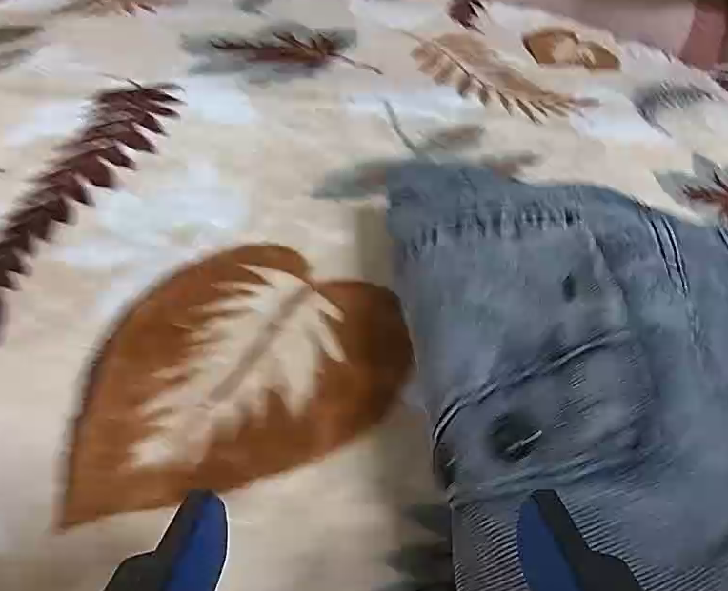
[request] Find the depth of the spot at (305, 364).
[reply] 22.5 cm
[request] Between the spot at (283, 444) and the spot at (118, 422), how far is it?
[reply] 6.0 cm
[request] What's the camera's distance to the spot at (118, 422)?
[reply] 19.1 cm
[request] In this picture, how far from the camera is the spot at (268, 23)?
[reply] 47.5 cm
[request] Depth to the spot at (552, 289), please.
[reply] 21.2 cm
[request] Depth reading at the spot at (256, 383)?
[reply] 21.4 cm
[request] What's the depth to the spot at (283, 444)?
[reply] 19.8 cm
